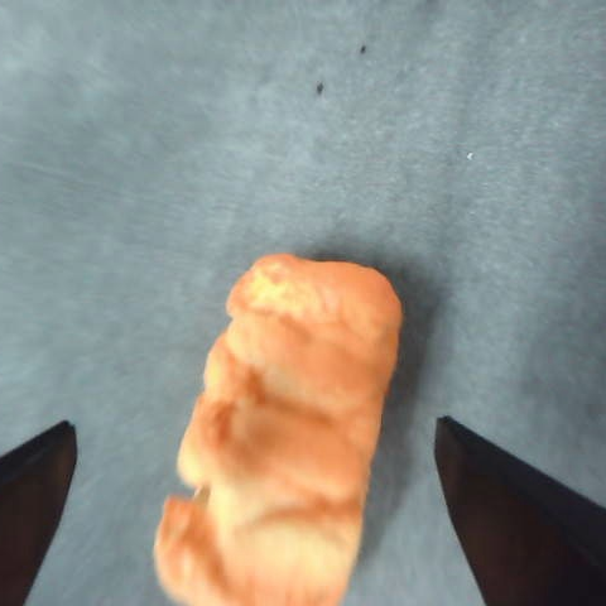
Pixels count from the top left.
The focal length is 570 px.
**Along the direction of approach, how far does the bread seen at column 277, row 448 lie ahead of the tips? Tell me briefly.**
It's 2.9cm.

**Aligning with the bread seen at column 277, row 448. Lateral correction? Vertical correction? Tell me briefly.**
Roughly 0.5cm to the right and 2.4cm down.

